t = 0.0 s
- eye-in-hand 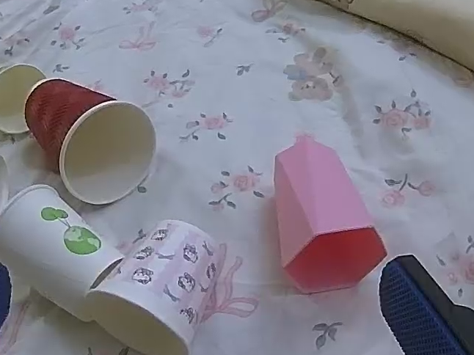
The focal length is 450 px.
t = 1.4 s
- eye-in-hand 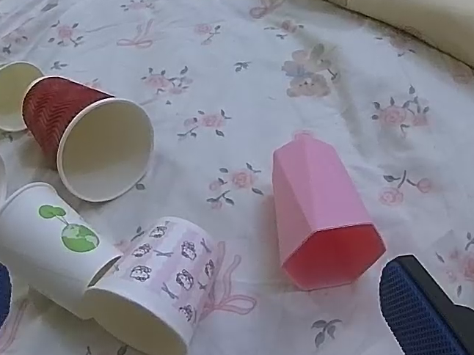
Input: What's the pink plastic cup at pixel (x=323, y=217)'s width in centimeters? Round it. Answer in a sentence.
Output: Measured across, the pink plastic cup at pixel (x=323, y=217) comes to 6 cm.
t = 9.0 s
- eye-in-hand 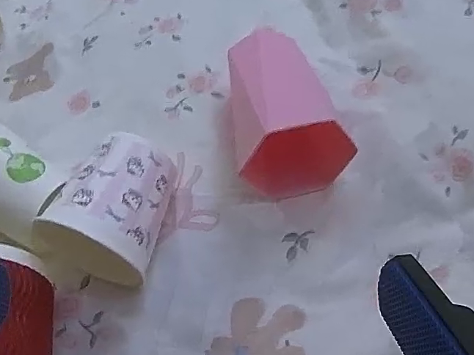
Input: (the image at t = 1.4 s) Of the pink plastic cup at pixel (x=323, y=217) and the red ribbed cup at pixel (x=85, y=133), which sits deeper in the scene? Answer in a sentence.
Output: Between the pink plastic cup at pixel (x=323, y=217) and the red ribbed cup at pixel (x=85, y=133), the object deeper in the scene is the red ribbed cup.
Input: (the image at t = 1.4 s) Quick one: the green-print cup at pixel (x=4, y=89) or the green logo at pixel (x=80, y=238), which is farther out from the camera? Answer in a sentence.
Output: Of the green logo at pixel (x=80, y=238) and the green-print cup at pixel (x=4, y=89), the more remote from the camera is the green-print cup.
